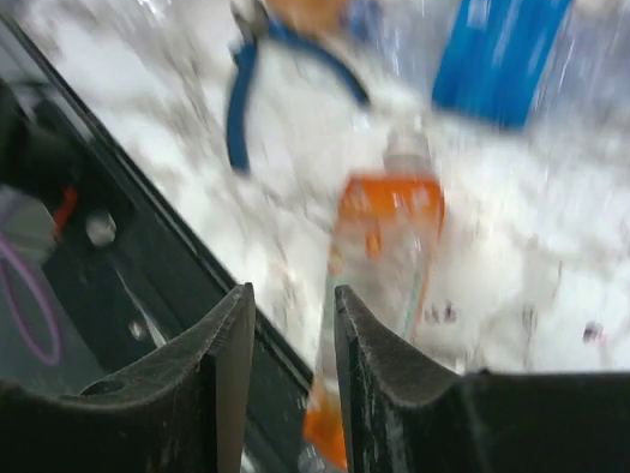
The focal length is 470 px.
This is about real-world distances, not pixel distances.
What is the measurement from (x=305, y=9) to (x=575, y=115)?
0.653ft

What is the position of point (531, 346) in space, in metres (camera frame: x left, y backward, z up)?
(-0.128, -0.278, -0.065)

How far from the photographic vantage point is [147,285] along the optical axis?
0.395m

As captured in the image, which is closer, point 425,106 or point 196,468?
point 196,468

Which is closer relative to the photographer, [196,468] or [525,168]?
[196,468]

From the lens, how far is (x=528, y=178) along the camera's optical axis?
0.297 meters

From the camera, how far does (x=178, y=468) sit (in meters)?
0.070

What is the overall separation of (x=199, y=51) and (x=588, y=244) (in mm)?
352

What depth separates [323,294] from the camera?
33.5 cm

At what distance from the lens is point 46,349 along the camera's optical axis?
0.422m

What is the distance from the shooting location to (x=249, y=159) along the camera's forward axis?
0.381 meters

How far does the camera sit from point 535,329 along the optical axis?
0.279 meters

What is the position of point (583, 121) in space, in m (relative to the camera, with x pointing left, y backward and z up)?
(-0.167, -0.292, 0.072)

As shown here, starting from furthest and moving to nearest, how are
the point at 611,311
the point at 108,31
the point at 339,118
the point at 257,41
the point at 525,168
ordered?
the point at 108,31 → the point at 257,41 → the point at 339,118 → the point at 525,168 → the point at 611,311

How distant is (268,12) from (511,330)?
0.308m

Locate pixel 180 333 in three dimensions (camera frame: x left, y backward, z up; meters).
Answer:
(0.107, -0.374, -0.077)

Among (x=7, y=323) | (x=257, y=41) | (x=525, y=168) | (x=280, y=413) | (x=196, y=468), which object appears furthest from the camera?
(x=7, y=323)

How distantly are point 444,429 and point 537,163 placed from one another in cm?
29.7

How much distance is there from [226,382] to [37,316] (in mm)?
410

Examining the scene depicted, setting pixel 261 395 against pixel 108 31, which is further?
pixel 108 31

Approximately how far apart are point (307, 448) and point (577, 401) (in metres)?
0.295

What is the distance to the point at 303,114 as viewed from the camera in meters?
0.371

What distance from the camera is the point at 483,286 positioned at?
295mm
